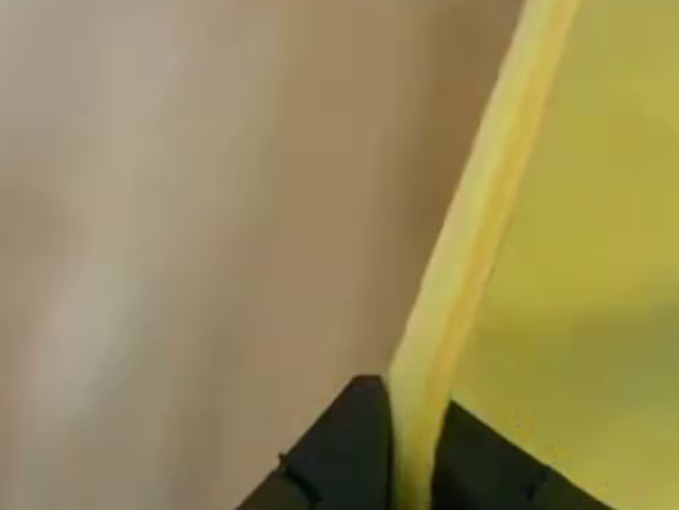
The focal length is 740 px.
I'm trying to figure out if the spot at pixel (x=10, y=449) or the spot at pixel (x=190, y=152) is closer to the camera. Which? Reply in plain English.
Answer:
Of the spot at pixel (x=190, y=152) and the spot at pixel (x=10, y=449), the one nearer the lens is the spot at pixel (x=10, y=449).
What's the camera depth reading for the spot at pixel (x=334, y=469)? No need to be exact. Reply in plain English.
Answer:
From the lens, the spot at pixel (x=334, y=469) is about 7 cm away.
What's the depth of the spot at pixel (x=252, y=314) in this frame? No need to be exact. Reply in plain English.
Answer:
The range from the camera to the spot at pixel (x=252, y=314) is 22 cm.
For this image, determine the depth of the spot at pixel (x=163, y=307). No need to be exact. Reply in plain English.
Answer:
The spot at pixel (x=163, y=307) lies at roughly 21 cm from the camera.
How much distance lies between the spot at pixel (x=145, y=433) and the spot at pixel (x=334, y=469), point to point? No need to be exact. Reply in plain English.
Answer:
The actual distance between the spot at pixel (x=145, y=433) and the spot at pixel (x=334, y=469) is close to 14 cm.
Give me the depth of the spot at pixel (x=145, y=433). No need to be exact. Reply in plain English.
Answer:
The distance between the lens and the spot at pixel (x=145, y=433) is 20 cm.
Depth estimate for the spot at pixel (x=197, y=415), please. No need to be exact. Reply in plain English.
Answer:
By my estimate, the spot at pixel (x=197, y=415) is 21 cm from the camera.
